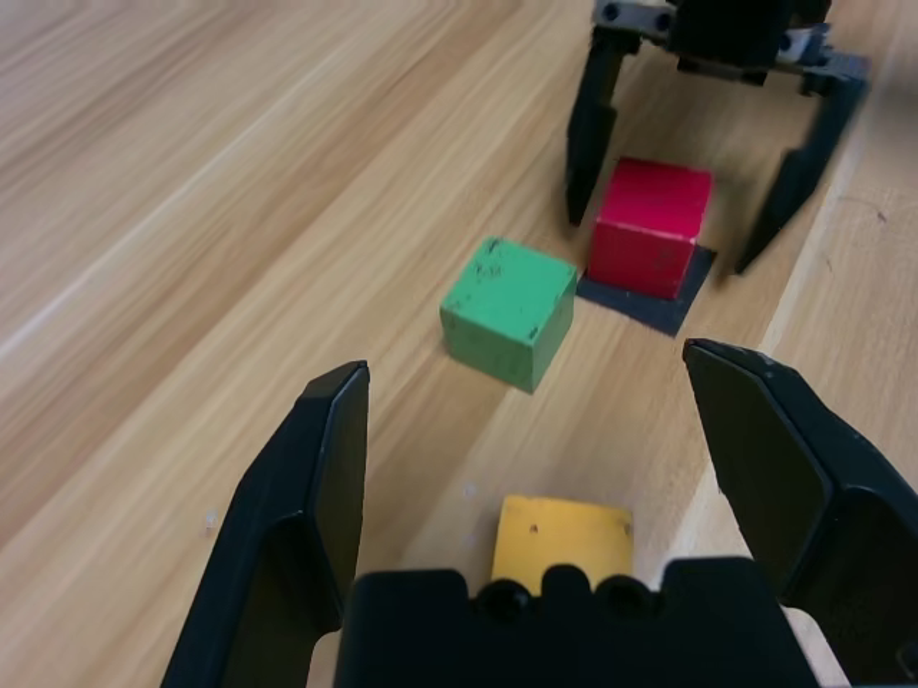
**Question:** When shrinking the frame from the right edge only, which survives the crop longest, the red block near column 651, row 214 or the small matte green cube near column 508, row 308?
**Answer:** the small matte green cube

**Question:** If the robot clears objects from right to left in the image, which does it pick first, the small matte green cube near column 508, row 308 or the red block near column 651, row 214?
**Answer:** the red block

